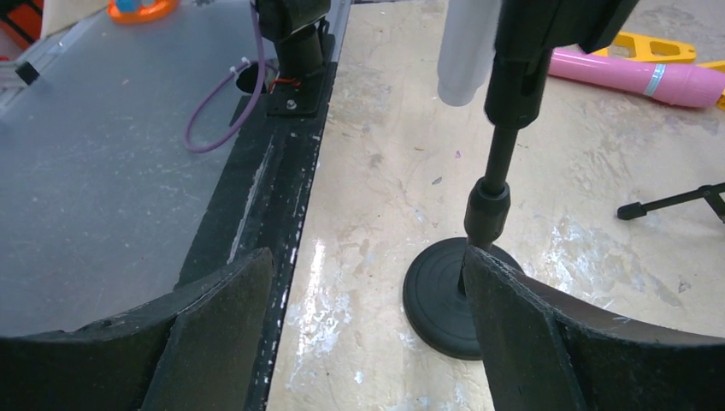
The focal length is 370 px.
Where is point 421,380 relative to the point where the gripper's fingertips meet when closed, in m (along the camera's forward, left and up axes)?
(0.143, -0.043, -0.107)

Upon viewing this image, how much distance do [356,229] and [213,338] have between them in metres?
0.290

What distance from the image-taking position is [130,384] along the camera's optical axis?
6.1 cm

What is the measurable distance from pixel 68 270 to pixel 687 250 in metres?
0.599

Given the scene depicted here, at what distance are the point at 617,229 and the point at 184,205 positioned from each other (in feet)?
1.481

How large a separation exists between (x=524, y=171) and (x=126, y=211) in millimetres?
447

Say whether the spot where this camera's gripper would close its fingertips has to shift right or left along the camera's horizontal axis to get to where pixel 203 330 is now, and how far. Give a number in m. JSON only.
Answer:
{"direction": "left", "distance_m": 0.038}

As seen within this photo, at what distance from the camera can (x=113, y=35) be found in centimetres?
68.1

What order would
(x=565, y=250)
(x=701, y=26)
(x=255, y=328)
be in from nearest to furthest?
(x=255, y=328) → (x=565, y=250) → (x=701, y=26)

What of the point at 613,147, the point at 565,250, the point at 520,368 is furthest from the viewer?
the point at 613,147

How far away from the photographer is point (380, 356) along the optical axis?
305mm

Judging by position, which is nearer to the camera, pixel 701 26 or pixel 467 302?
pixel 467 302

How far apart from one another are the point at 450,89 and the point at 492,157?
0.186ft

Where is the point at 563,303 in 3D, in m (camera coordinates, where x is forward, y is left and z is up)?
(0.088, -0.046, -0.022)

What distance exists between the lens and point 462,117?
1.537ft

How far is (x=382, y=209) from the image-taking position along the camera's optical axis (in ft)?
1.293

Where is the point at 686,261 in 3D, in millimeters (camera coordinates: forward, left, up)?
(328, -284, -46)

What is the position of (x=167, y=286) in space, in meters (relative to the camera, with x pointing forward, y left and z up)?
(0.353, 0.194, -0.072)

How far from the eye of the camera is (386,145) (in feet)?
1.481

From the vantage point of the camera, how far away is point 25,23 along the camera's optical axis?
5.494 feet

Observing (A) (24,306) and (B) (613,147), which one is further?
(B) (613,147)

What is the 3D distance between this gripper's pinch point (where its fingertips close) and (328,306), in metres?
0.199

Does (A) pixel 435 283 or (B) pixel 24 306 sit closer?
(A) pixel 435 283

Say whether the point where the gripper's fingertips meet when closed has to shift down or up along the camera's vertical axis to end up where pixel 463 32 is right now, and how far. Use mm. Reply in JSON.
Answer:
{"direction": "up", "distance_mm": 115}

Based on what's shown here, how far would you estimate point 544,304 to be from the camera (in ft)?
0.286

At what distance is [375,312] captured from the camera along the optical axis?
328 millimetres

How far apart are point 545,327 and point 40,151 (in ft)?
2.119
